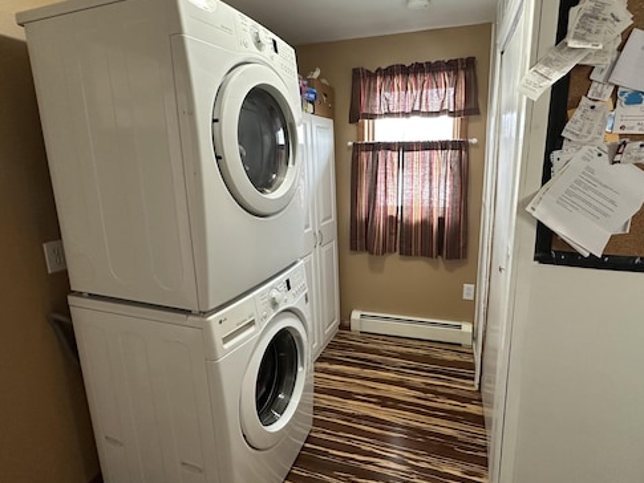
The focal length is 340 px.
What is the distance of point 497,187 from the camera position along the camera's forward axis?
1686 millimetres

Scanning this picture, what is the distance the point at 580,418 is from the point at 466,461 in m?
0.82

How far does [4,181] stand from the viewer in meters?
1.25

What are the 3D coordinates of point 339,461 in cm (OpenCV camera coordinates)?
(9, 103, 166)

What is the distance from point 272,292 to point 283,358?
413 millimetres

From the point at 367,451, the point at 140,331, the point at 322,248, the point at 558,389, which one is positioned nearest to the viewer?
the point at 558,389

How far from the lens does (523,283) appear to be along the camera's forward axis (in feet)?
2.98

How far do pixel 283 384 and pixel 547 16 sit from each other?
160 centimetres

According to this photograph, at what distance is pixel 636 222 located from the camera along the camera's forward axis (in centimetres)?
79

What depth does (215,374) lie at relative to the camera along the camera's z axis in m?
1.09

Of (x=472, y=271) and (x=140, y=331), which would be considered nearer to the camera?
(x=140, y=331)

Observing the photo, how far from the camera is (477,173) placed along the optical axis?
2.27 meters

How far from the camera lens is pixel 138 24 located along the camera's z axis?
3.07 feet

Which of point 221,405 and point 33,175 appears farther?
point 33,175

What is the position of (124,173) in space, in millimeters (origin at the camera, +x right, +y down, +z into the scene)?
(-584, -209, 1070)

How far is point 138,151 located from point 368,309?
7.06ft

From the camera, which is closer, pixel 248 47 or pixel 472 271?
pixel 248 47

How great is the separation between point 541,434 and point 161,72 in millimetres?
1503

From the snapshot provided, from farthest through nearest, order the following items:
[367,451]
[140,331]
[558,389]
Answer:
[367,451], [140,331], [558,389]

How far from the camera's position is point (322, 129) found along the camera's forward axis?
7.42ft

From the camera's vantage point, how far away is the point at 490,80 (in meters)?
2.03

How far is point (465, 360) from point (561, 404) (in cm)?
147

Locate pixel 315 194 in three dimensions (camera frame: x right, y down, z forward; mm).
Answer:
(-31, -318, 2252)
